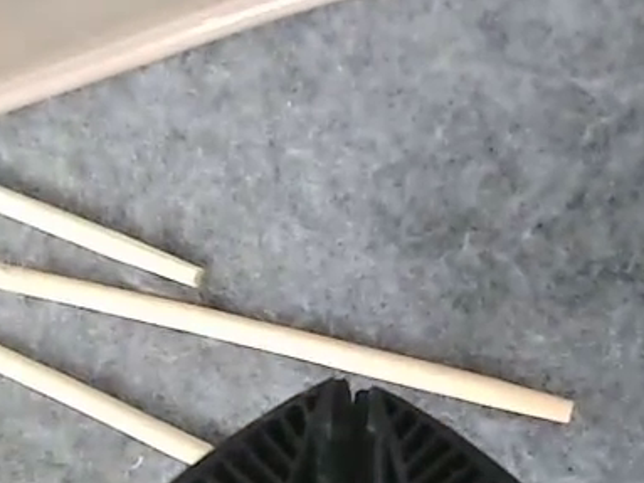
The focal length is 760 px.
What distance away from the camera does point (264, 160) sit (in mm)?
158

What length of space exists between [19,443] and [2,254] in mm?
42

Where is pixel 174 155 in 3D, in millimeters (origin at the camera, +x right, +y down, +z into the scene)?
(-31, -18, 165)

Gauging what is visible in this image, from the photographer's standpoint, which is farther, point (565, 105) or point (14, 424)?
point (14, 424)

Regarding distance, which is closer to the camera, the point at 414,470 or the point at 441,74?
the point at 414,470

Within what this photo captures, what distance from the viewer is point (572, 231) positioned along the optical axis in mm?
138

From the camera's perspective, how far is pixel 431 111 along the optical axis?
147 millimetres

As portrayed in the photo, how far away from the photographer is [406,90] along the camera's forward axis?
0.487ft

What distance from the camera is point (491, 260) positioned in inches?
5.63

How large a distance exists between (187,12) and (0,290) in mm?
76

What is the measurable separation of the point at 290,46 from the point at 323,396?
0.072 metres

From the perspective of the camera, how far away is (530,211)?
0.460ft

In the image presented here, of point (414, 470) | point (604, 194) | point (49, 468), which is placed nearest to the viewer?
point (414, 470)

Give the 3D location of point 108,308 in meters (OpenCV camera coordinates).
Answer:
(-0.045, 0.015, 0.169)

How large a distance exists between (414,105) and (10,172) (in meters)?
0.092

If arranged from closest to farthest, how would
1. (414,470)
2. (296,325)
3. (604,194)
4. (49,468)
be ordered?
(414,470) < (604,194) < (296,325) < (49,468)

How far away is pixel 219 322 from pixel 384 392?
0.156 ft

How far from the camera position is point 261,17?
15.6cm

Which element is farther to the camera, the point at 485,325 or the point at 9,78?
the point at 9,78

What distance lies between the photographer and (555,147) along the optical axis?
0.139 metres

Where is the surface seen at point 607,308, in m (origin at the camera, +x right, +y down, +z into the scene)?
(0.053, 0.012, 0.136)

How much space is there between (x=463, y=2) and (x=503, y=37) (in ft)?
0.034

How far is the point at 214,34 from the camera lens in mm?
160
